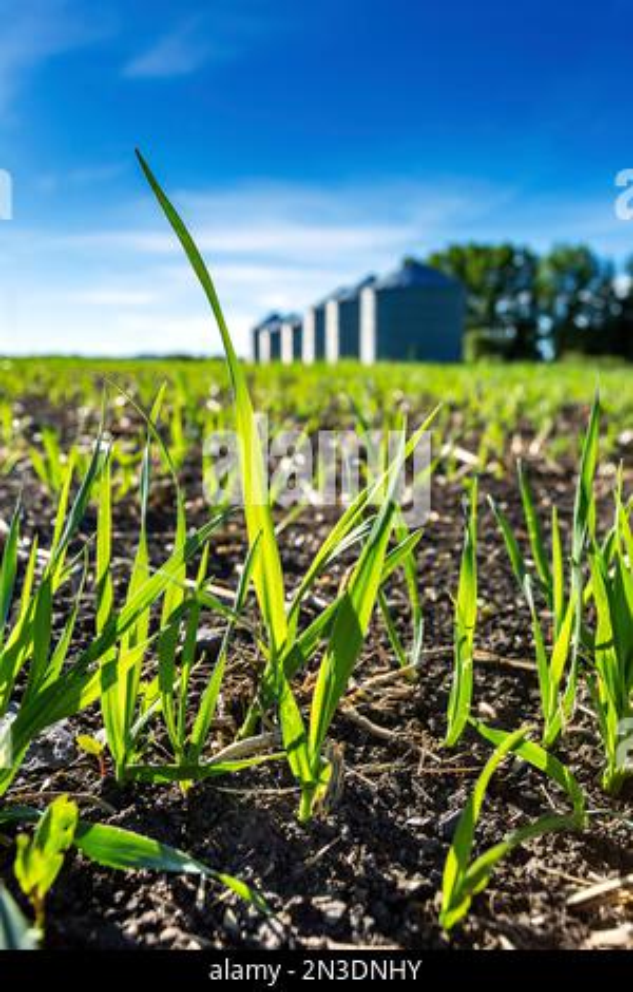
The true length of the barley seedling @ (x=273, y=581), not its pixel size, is 6.6 inches.
